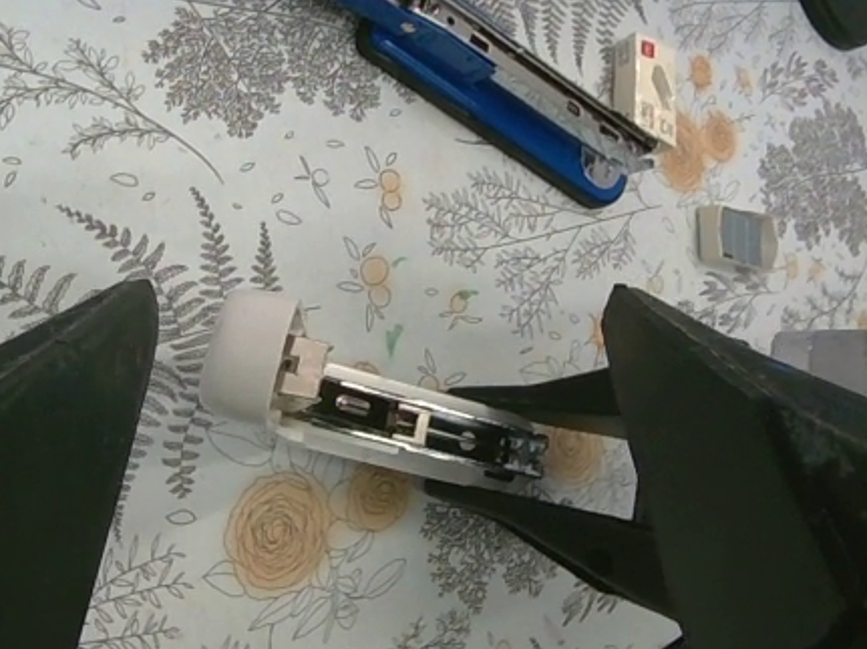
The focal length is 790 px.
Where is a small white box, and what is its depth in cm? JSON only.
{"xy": [642, 59], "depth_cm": 38.9}
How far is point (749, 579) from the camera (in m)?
0.090
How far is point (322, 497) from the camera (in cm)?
27.7
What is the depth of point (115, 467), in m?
0.127
